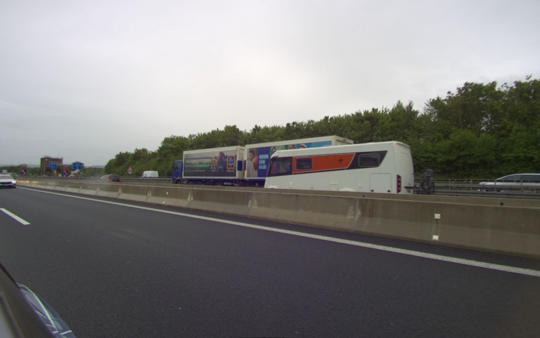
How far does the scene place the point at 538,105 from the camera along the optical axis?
1321 inches

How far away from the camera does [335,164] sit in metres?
14.6

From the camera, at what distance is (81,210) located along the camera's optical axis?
38.2 ft

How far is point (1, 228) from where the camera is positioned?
7.81m

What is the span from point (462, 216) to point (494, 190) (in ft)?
21.7

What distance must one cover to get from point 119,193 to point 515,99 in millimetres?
46216

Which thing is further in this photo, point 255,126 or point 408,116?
point 255,126

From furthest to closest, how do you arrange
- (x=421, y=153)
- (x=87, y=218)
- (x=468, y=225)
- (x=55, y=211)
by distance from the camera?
1. (x=55, y=211)
2. (x=421, y=153)
3. (x=87, y=218)
4. (x=468, y=225)

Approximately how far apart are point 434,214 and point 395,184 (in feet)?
16.6

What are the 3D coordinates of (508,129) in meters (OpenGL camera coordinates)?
(30.03, 4.63, -34.72)

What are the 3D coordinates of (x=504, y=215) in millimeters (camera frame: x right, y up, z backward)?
(4230, -821, -4962)

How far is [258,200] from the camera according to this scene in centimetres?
889

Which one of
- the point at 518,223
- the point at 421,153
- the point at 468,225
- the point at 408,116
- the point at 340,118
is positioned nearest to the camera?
the point at 518,223

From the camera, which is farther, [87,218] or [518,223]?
[87,218]

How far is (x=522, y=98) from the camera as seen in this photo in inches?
1424

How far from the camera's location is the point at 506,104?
3555cm

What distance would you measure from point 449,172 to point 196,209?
9.07 m

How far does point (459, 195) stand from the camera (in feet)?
30.4

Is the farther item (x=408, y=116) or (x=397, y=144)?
(x=408, y=116)

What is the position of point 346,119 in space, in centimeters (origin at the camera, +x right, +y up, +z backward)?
(1613, 936, -5620)

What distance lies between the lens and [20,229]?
25.0 feet

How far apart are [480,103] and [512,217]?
40918 mm

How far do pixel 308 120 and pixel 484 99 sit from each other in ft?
93.5
